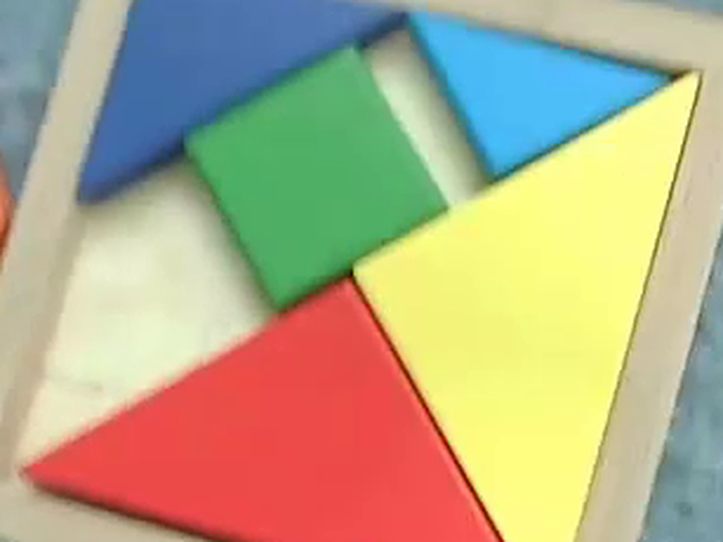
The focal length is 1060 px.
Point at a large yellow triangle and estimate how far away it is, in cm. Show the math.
Position in the image: (547, 328)
Opposite edges: (354, 271), (628, 347)
Apparent size = sqrt((628 - 354)^2 + (347 - 271)^2) = 284 px
Actual size: about 4.9 cm
Depth = focal length * actual size / apparent size = 1060 * 4.9 / 284 = 18.3 cm
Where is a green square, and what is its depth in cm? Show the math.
Position in the image: (316, 175)
Opposite edges: (229, 225), (401, 127)
Apparent size = sqrt((401 - 229)^2 + (225 - 127)^2) = 198 px
Actual size: about 3.4 cm
Depth = focal length * actual size / apparent size = 1060 * 3.4 / 198 = 18.2 cm
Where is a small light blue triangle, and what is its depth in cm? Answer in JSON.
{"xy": [523, 88], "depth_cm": 18.4}
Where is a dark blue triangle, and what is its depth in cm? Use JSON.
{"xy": [206, 60], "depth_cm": 18.9}
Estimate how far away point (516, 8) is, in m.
0.19
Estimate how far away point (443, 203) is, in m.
0.18
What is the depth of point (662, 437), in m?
0.18
